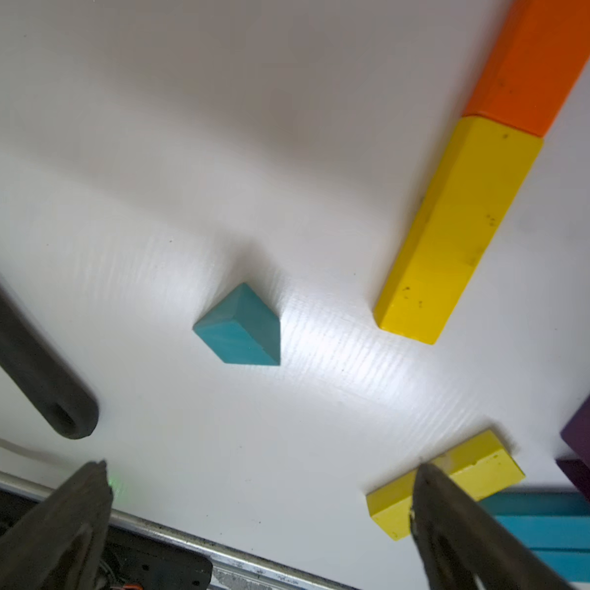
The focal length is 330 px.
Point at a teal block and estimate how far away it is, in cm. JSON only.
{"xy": [554, 521], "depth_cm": 20.0}
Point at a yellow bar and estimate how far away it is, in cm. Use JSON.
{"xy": [479, 465], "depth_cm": 18.7}
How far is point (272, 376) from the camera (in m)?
0.190
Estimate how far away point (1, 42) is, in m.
0.137
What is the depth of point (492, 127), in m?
0.125
